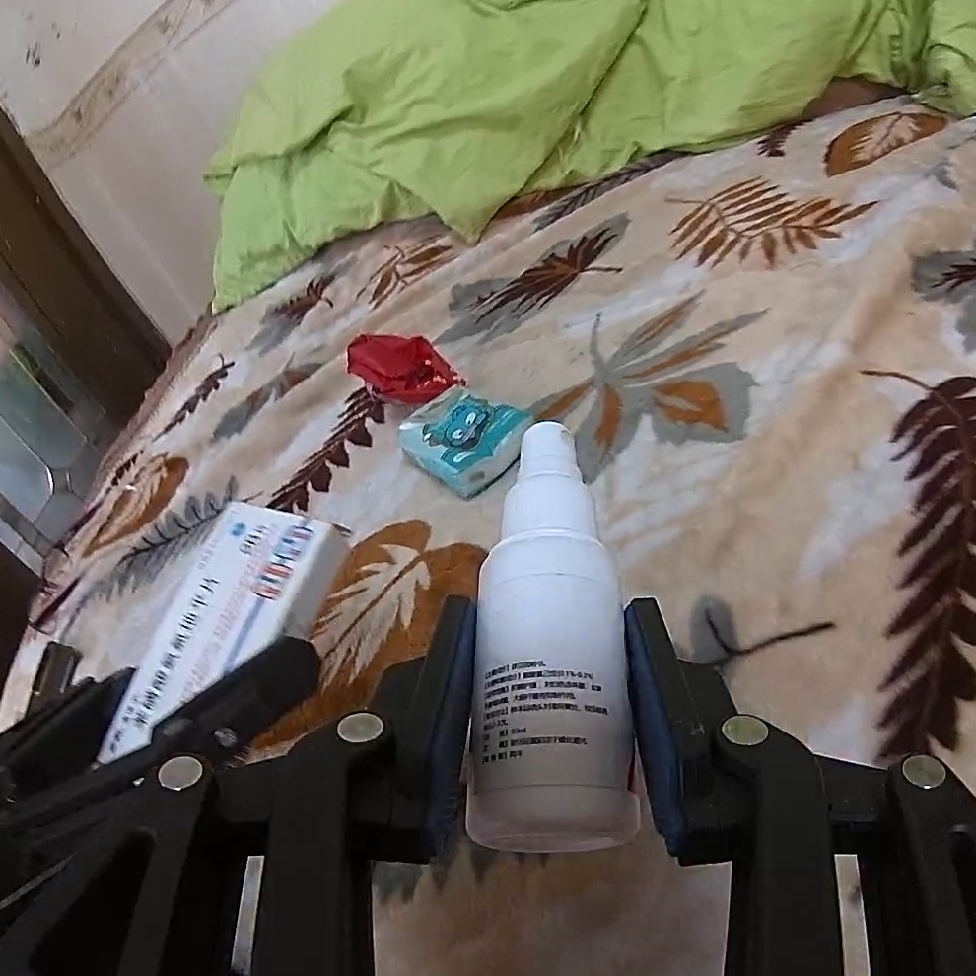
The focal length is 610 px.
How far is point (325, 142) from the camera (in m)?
0.605
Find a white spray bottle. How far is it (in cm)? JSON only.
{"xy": [553, 718], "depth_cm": 9.4}
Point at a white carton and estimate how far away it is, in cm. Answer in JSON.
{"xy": [262, 575], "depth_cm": 16.7}
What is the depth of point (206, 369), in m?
0.672
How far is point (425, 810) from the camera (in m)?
0.068
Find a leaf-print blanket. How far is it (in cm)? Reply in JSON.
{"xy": [958, 433], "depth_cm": 21.2}
